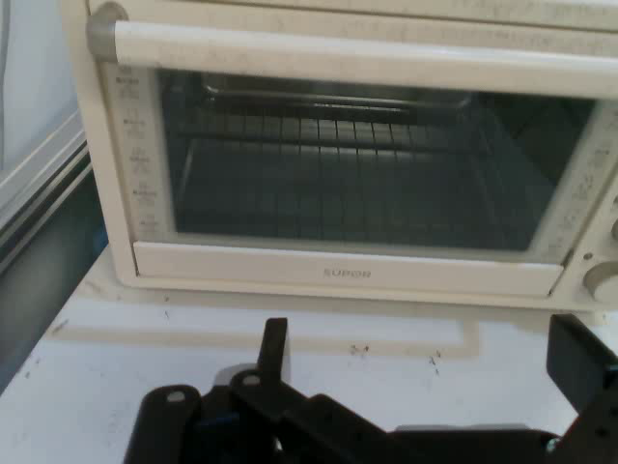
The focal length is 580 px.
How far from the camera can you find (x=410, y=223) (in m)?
0.501

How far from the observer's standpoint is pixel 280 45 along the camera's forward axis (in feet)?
1.166

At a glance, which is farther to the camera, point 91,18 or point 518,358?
point 518,358

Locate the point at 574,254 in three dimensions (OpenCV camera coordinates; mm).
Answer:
(221, 20, 493)

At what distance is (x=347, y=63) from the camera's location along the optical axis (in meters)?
0.355

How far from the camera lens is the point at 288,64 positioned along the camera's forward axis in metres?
0.359

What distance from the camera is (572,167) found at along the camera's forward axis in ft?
1.477

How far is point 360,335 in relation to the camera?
0.496 m

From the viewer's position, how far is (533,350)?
499mm

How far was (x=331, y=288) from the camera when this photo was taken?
20.26 inches

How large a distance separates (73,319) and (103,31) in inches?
9.82

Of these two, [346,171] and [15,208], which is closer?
[346,171]

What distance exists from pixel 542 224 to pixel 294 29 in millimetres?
260

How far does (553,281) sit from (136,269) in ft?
1.195

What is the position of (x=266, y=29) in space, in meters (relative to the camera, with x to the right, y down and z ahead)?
(-0.029, -0.134, 0.389)

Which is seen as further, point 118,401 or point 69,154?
point 69,154

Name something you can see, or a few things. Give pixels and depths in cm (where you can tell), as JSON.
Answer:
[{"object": "oven", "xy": [337, 173], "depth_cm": 48.5}, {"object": "wire rack", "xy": [337, 135]}, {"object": "pale handle", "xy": [357, 54], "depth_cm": 35.2}]
